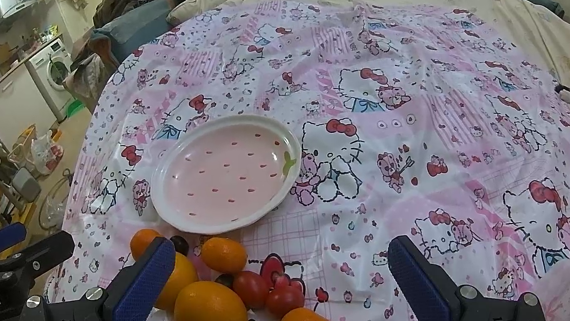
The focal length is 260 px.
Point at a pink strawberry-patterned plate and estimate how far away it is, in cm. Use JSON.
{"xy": [233, 169], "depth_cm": 34.1}
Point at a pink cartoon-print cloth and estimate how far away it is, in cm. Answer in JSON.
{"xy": [430, 130], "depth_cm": 30.6}
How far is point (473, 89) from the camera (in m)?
0.332
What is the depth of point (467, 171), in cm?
25.5
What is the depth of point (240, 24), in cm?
64.1
